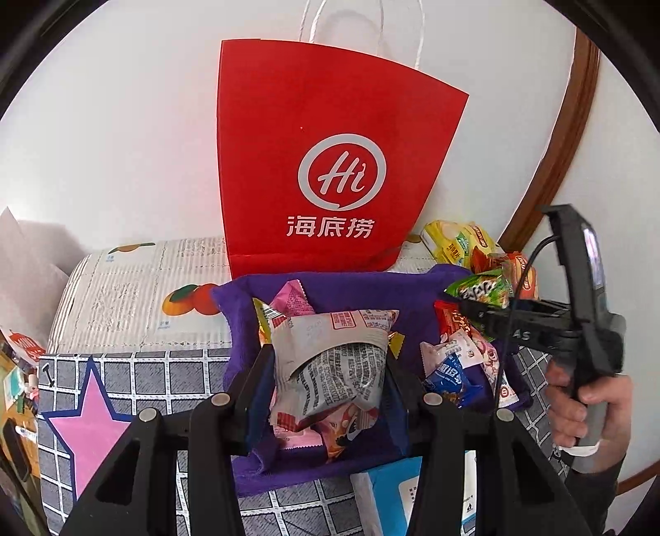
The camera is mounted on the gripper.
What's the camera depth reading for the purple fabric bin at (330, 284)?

0.298 m

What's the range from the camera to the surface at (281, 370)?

0.103 m

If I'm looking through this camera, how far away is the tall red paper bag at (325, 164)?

0.208 m

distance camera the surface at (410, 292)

0.329 m

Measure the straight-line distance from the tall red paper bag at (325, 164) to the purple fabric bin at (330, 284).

0.139 m

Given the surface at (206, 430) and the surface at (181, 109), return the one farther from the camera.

the surface at (181, 109)

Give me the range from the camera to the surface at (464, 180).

0.411 m

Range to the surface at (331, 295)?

0.300 m

